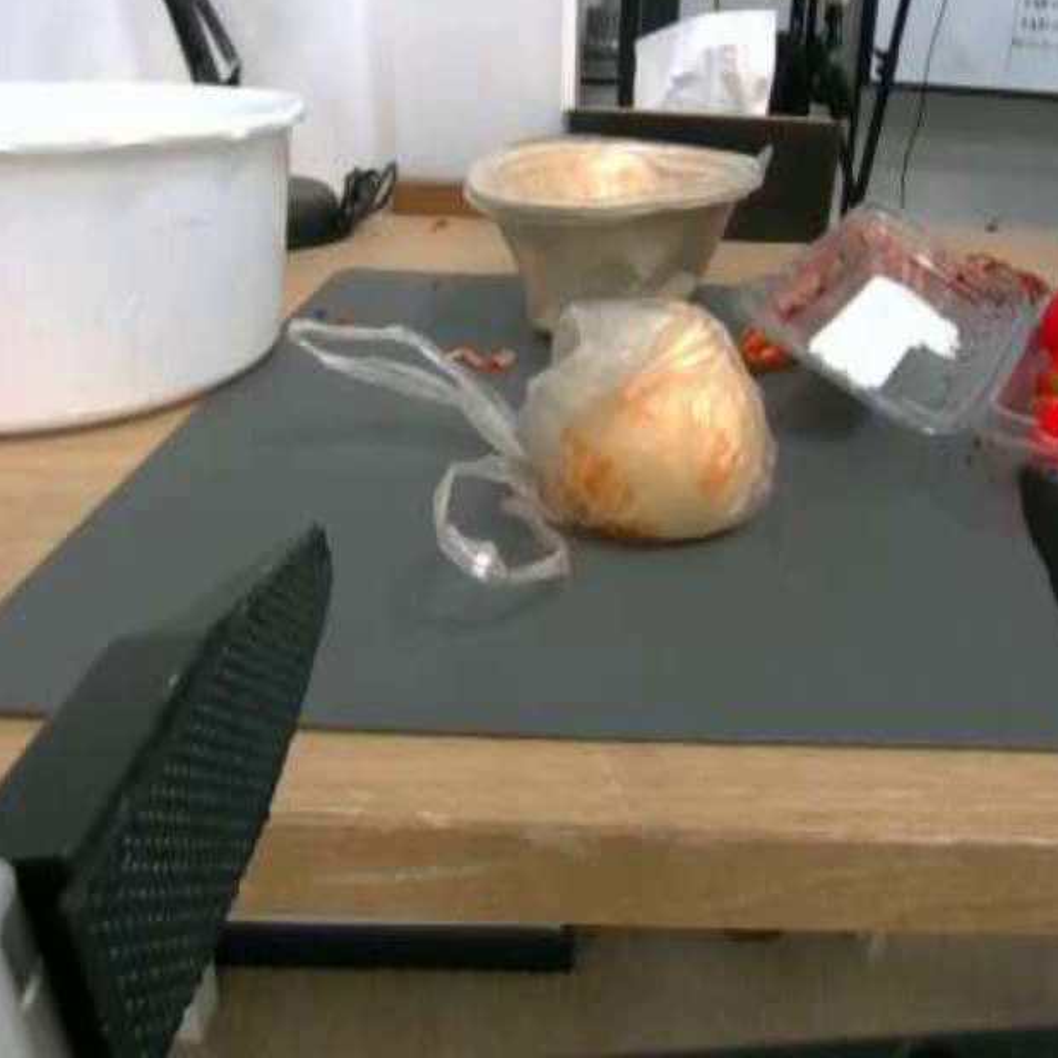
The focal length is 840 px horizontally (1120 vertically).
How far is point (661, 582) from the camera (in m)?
0.265
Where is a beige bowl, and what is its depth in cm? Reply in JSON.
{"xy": [603, 216], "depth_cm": 39.2}
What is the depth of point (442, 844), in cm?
18.5
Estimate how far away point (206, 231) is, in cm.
35.0
